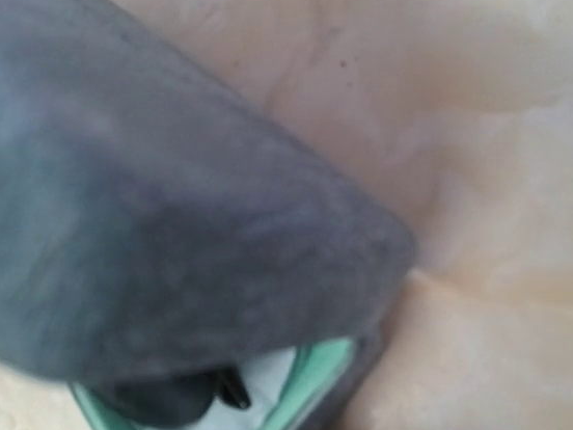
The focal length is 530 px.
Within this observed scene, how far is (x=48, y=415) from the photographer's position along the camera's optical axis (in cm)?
15.4

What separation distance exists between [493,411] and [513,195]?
3.9cm

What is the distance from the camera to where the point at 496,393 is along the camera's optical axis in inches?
3.45

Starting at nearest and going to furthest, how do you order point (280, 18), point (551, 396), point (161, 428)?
1. point (551, 396)
2. point (161, 428)
3. point (280, 18)

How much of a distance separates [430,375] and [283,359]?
2.9 cm

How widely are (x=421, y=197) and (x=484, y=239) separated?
15mm

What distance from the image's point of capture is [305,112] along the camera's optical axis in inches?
4.72

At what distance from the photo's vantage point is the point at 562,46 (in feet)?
0.298

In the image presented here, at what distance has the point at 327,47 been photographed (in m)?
0.120

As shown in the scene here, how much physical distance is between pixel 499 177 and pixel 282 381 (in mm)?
58

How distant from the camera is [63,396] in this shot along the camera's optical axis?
0.151m

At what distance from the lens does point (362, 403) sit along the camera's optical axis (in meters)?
0.101

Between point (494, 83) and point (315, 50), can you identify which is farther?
point (315, 50)

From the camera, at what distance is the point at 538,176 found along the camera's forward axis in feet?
0.295

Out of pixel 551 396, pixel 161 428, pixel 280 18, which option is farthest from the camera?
pixel 280 18

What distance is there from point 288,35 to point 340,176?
0.132 ft

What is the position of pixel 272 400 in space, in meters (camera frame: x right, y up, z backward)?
(-0.003, -0.038, -0.106)

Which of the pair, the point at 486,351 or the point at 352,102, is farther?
the point at 352,102

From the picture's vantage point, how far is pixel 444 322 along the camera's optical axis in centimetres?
9.5

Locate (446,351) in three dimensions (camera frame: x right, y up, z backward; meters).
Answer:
(0.030, -0.025, -0.094)

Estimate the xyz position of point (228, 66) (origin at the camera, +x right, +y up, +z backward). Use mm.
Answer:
(-15, 39, -135)

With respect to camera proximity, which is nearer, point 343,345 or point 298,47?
point 343,345

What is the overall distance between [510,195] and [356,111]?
3.8cm
